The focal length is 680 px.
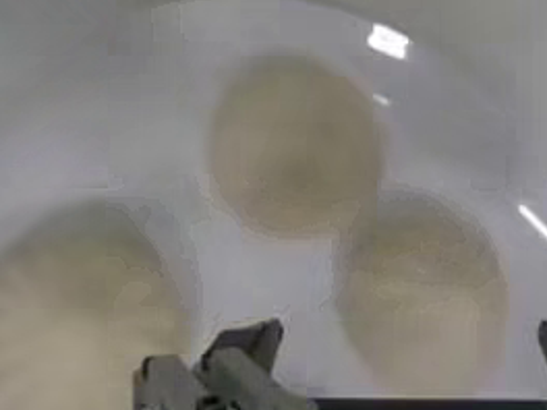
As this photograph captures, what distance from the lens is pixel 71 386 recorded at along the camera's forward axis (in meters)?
0.279

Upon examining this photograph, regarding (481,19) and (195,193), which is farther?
(481,19)

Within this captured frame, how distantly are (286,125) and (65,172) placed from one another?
3.74 inches

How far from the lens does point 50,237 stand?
28.5 centimetres

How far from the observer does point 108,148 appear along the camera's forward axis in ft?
0.965

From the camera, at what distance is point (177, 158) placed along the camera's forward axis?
0.989ft

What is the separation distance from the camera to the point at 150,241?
0.295m

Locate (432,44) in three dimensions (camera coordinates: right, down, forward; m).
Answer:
(0.082, -0.083, 0.340)

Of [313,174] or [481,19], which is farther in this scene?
[481,19]

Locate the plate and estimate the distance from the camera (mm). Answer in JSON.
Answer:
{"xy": [85, 104], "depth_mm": 291}

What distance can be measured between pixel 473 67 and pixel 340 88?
0.074 meters

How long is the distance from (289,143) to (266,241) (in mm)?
45

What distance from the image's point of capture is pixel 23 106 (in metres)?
0.282

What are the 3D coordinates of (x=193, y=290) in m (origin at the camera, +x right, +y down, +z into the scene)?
(-0.032, 0.036, 0.296)

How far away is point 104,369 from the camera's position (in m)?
0.283

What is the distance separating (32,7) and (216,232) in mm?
125

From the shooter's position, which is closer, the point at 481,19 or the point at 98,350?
the point at 98,350

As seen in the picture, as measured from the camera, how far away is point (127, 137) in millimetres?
296
